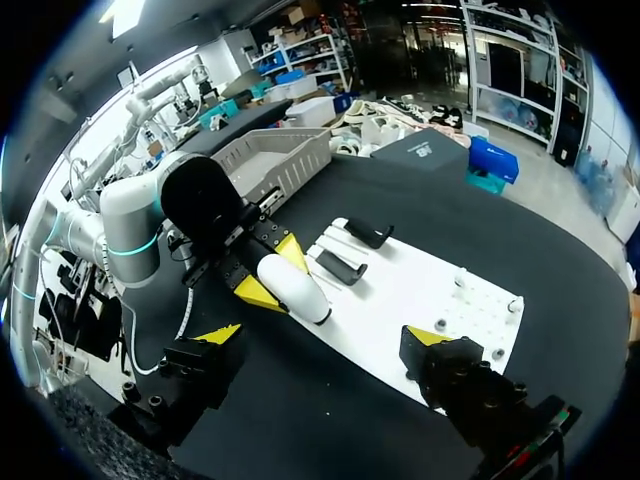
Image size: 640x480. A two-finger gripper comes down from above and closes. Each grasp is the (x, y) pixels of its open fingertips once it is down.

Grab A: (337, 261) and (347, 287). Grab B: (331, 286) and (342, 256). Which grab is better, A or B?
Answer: B

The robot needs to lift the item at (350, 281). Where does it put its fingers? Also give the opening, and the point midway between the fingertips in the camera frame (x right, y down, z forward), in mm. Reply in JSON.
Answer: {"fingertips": [[332, 287], [352, 261]], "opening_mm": 42, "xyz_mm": [23, 28, 255]}

